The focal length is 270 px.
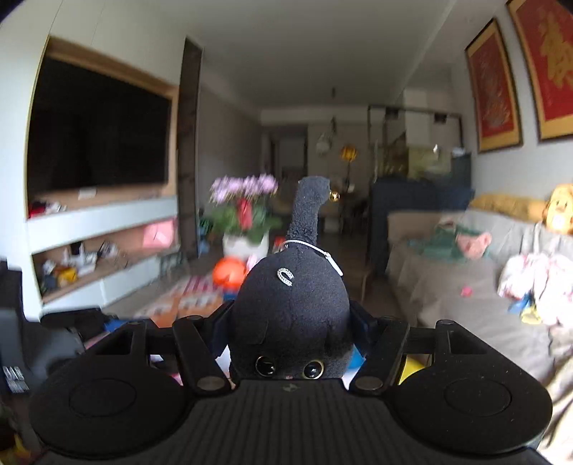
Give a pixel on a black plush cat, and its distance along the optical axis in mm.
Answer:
[292,308], 108 mm

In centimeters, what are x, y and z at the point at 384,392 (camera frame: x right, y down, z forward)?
(2.2, 3.6, 5.3)

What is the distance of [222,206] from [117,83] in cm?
154.6

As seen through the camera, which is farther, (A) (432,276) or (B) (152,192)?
(B) (152,192)

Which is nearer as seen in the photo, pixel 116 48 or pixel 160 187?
pixel 116 48

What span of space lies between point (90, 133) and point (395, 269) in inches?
95.59

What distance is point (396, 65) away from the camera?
2.68 meters

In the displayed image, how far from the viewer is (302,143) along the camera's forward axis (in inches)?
221.56

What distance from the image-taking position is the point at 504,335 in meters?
0.56

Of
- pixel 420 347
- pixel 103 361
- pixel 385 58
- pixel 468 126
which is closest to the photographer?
pixel 103 361

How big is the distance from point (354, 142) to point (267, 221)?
14.130 feet

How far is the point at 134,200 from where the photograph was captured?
6.570 ft

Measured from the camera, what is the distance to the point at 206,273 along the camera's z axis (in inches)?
98.99

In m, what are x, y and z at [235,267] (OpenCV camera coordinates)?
(-0.221, 0.106, 1.065)

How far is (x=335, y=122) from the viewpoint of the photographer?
5019 millimetres

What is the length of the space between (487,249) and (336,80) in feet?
11.30

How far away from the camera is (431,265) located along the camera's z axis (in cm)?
124.4

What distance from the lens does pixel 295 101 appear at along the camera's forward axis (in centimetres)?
472.5
